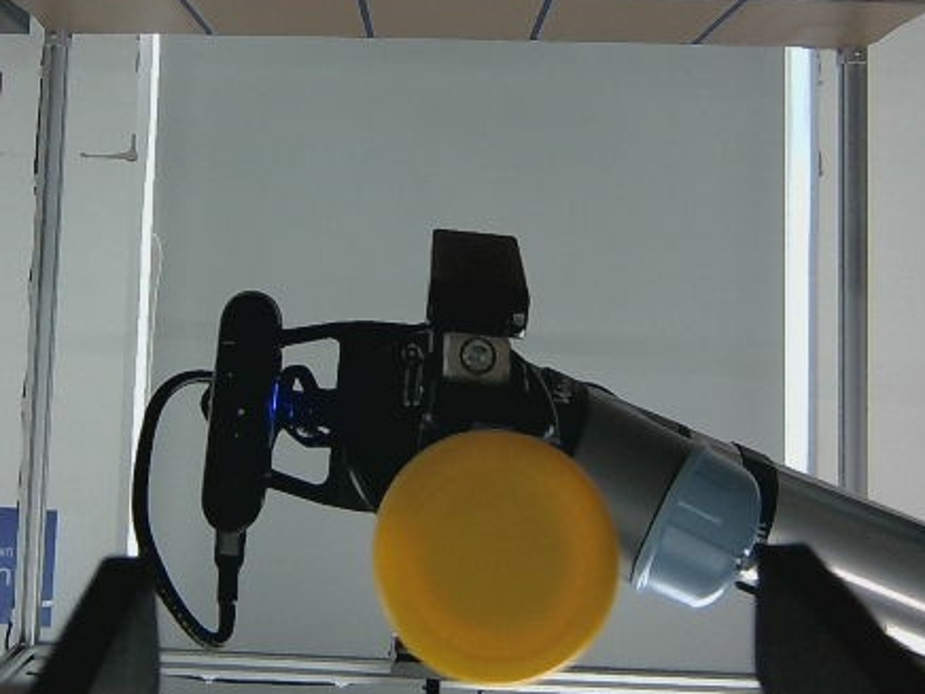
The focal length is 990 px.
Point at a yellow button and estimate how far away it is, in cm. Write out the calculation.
Position in the image: (493, 535)
Edge pixels: (496, 431), (496, 684)
Size in pixels = 684 − 431 = 253 px
True size ≈ 4.2 cm
Depth = focal length × true size ÷ size in pixels = 990 × 4.2 ÷ 253 = 16.4 cm
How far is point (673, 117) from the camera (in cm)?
240.1
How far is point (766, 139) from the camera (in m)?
2.38
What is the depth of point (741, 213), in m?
2.37
